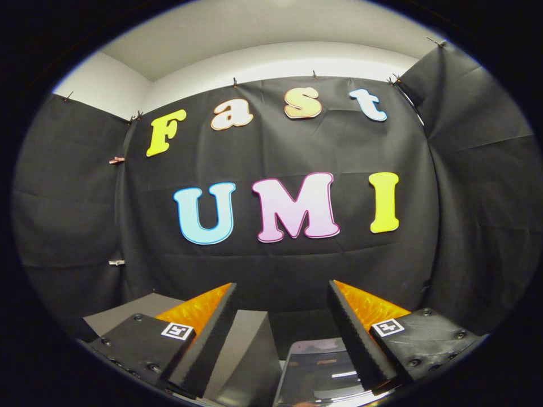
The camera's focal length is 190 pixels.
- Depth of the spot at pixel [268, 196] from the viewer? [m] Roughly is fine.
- 0.83 m
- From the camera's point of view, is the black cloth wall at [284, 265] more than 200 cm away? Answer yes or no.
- no
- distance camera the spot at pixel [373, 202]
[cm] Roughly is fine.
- 76 cm
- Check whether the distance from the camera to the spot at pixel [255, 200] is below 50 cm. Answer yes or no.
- no
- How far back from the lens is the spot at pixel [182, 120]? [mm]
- 914 mm
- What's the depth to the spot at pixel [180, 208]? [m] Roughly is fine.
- 0.85 m
